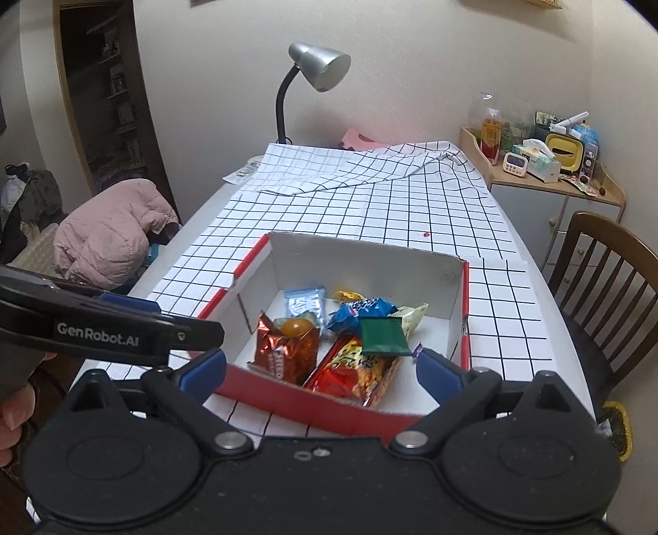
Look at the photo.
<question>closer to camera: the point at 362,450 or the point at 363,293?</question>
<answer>The point at 362,450, it seems.</answer>
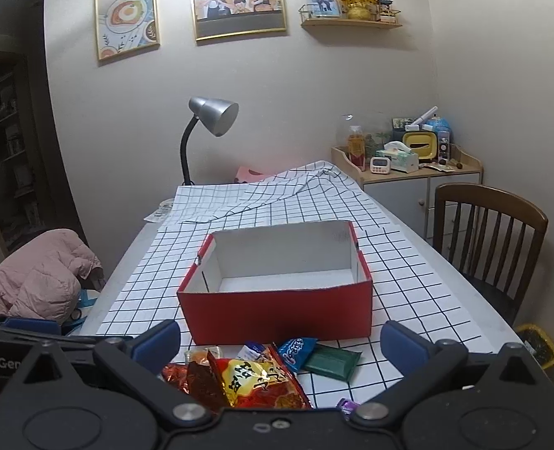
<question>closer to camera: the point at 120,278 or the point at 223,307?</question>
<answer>The point at 223,307, it seems.</answer>
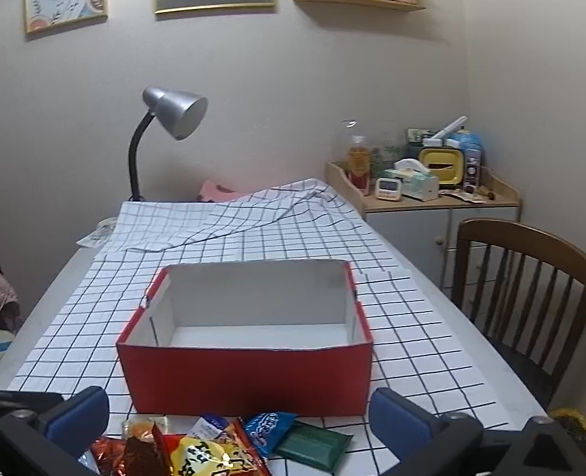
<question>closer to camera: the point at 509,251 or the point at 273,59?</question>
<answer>The point at 509,251, it seems.</answer>
